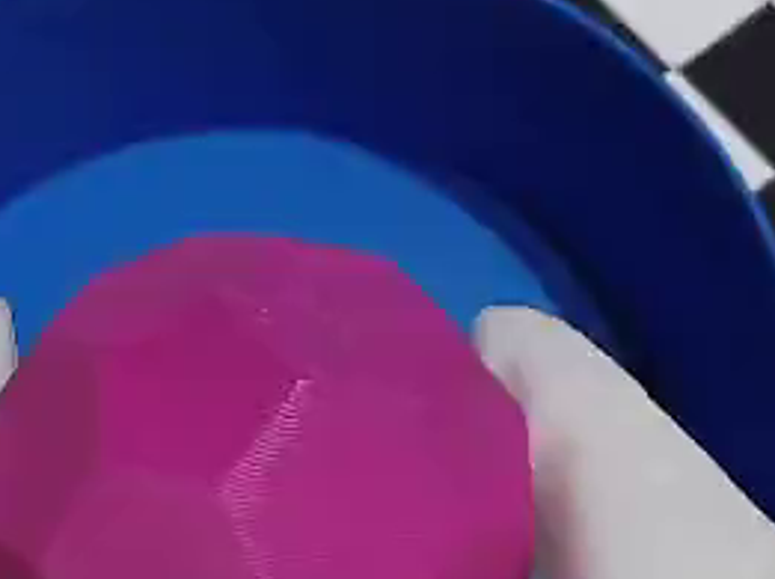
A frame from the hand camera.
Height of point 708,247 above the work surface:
3.0 cm
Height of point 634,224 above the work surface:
1.9 cm
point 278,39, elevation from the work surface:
1.9 cm
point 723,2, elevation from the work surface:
0.0 cm
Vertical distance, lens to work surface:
17.4 cm
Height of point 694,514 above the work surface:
8.9 cm
